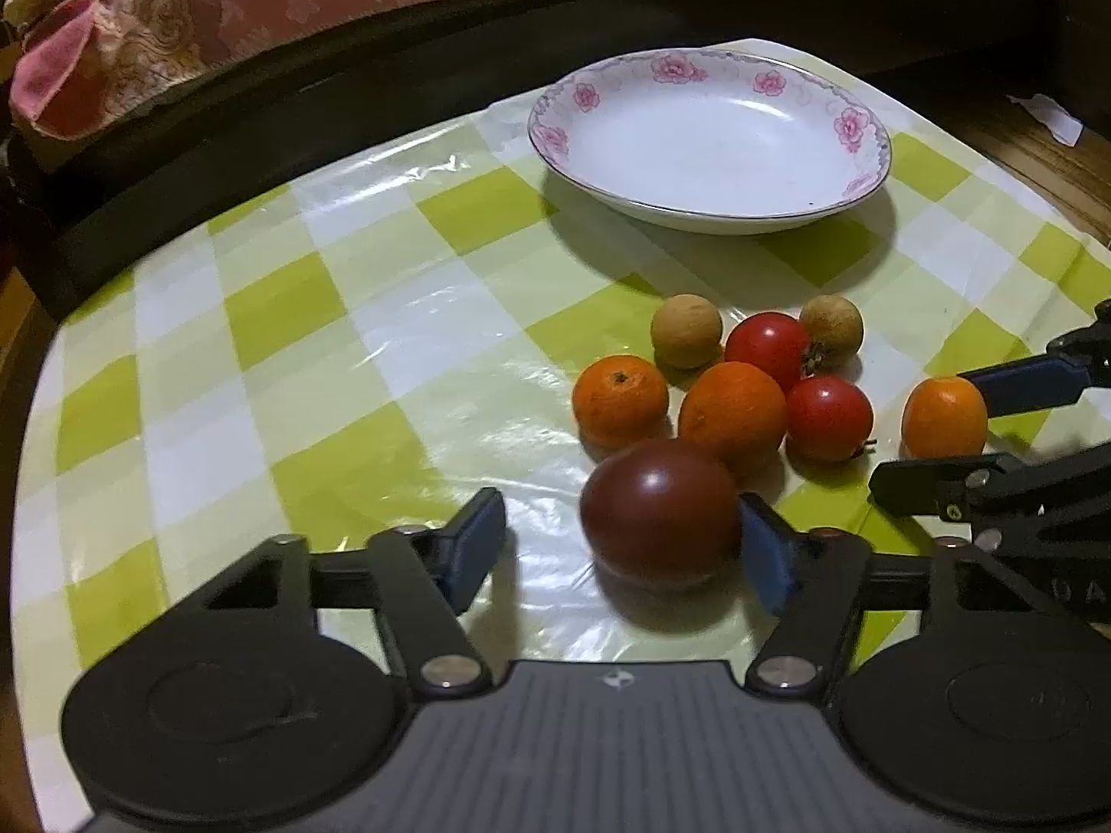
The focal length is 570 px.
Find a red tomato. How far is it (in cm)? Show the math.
Position in the image: (772, 339)
Edges: (736, 326), (803, 362)
Apparent span = √((803 − 736)² + (362 − 326)²) = 76 px
Physical span ≈ 2.5 cm
Distance from the camera = focal length × physical span ÷ apparent span = 570 × 2.5 ÷ 76 = 18.8 cm
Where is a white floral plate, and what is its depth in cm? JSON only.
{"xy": [691, 139], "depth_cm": 28.9}
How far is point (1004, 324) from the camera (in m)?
0.210
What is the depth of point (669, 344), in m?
0.193
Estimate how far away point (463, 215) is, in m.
0.261
